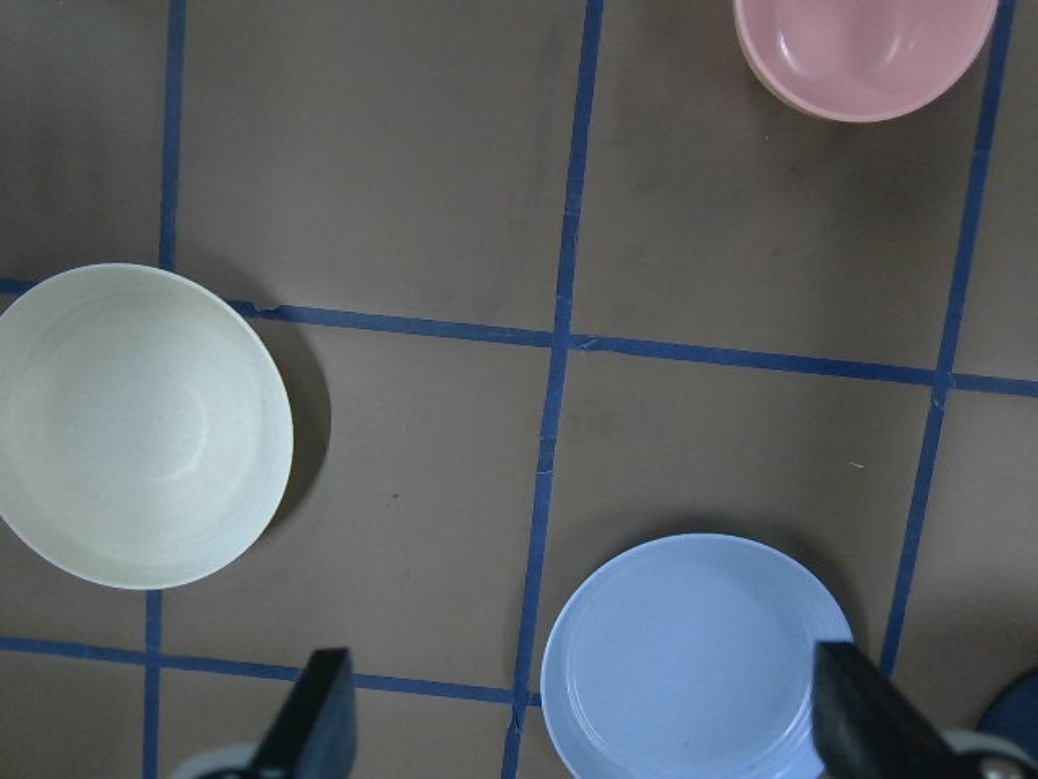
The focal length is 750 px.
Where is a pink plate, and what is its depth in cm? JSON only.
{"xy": [849, 60], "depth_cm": 43.2}
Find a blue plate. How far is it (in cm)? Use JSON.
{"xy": [678, 656], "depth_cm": 49.4}
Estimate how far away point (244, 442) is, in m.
0.477
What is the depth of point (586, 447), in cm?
47.8
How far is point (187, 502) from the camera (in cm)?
48.4
